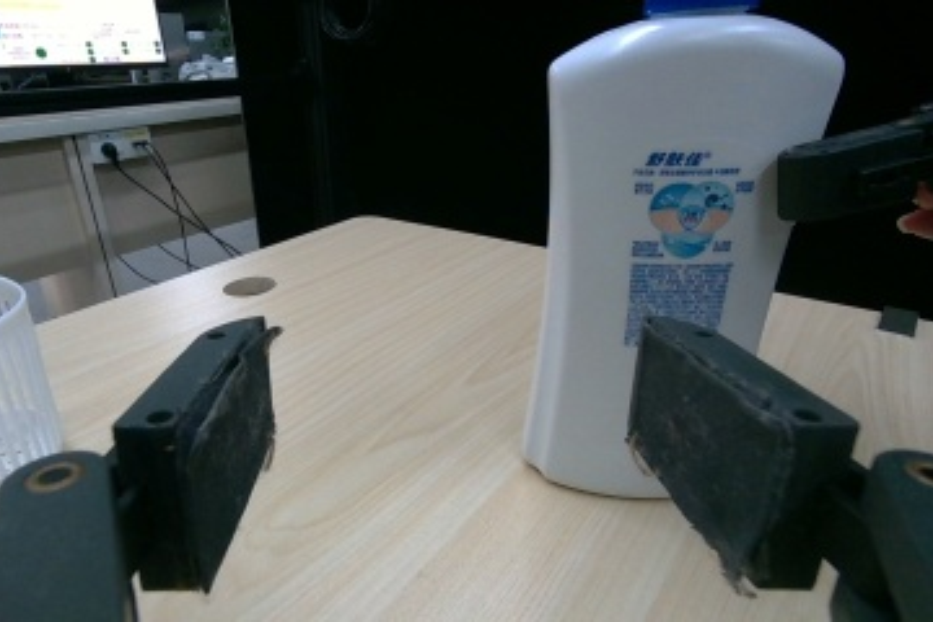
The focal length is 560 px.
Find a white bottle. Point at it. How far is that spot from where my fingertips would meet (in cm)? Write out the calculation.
Where the fingertips would meet: at (454, 348), depth: about 11.4 cm
White bottle: at (695, 89), depth: about 20.6 cm
Ahead = object depth - fingertip depth = 20.6 - 11.4 = 9.2 cm
Right of the fingertips: about 9.7 cm
Down from the fingertips: about -8.9 cm
Distance = sqrt(ahead^2 + right^2 + down^2) = sqrt(9.2^2 + 9.7^2 + (-8.9)^2) = 16.1 cm
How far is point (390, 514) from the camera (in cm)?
27.4
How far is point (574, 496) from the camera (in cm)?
28.3
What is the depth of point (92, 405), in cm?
36.9
